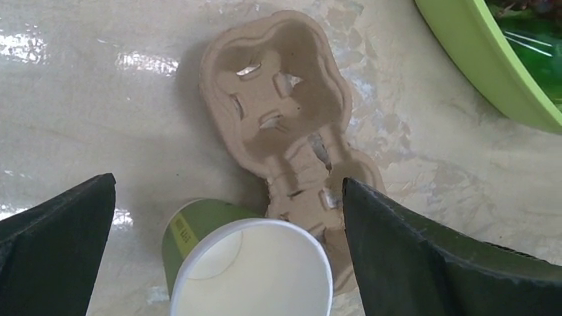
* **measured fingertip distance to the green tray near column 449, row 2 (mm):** 263
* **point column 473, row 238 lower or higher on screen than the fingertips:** lower
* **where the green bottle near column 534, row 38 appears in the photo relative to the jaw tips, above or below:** above
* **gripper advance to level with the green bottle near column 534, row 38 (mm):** 205
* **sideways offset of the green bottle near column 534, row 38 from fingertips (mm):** 268 to the right
